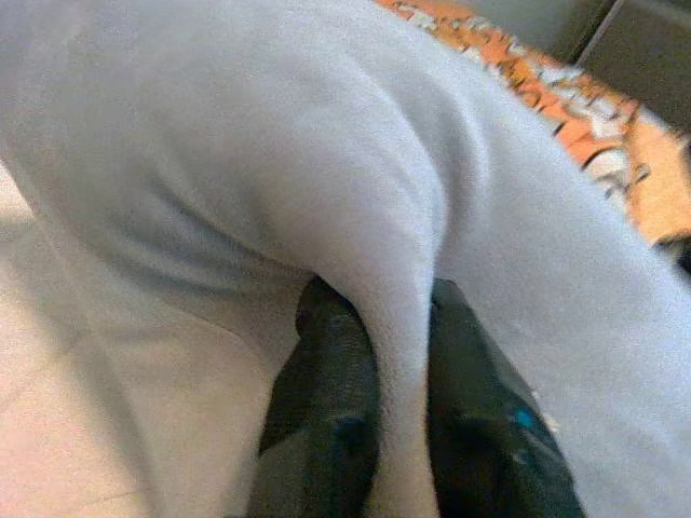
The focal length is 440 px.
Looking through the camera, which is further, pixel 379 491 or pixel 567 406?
pixel 567 406

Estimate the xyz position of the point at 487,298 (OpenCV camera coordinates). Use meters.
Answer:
(0.032, 0.009, 0.103)

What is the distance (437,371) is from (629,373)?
58 millimetres

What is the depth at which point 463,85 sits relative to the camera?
105mm

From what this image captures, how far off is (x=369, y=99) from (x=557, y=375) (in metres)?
0.07

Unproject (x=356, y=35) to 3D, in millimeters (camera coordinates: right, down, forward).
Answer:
(2, -51, 100)

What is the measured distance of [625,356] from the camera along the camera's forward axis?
0.319 ft

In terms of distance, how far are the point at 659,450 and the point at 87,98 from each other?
0.480 ft

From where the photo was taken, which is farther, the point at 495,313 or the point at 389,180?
the point at 495,313

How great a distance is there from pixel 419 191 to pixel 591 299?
5.2cm

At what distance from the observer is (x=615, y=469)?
8.6cm

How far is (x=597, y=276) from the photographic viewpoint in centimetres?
10.3

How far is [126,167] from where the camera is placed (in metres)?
0.10

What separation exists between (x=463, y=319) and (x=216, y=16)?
8.4 centimetres

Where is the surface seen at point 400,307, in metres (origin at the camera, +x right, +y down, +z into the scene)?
(0.008, 0.007, 0.067)

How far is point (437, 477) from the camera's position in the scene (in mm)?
62

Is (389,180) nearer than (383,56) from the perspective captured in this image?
Yes

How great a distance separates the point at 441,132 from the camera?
0.10 meters

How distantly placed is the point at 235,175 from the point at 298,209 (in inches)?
0.65

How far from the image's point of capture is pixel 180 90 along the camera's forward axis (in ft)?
0.30

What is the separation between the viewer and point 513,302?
4.06 inches
